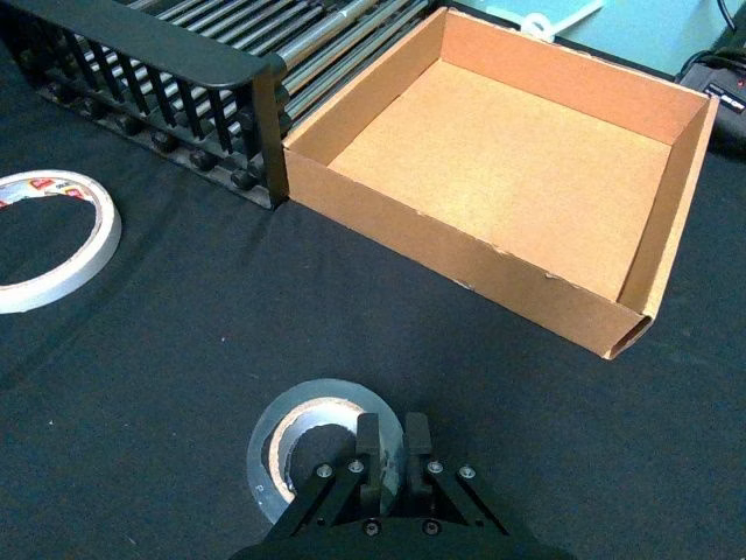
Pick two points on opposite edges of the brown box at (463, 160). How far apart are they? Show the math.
True size ~ 20.2 cm
Edges: (318, 110), (680, 235)
Size in the image = sqrt((680 - 318)**2 + (235 - 110)**2) = 383 px
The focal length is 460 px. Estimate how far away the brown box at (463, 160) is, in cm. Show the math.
Depth = focal length * true size / size in the image = 460 * 20.2 / 383 = 24.3 cm
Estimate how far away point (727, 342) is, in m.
0.232
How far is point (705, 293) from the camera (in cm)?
25.0
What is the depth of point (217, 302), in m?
0.230
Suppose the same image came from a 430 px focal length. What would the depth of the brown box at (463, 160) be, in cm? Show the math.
Depth = focal length * true size / size in the image = 430 * 20.2 / 383 = 22.7 cm
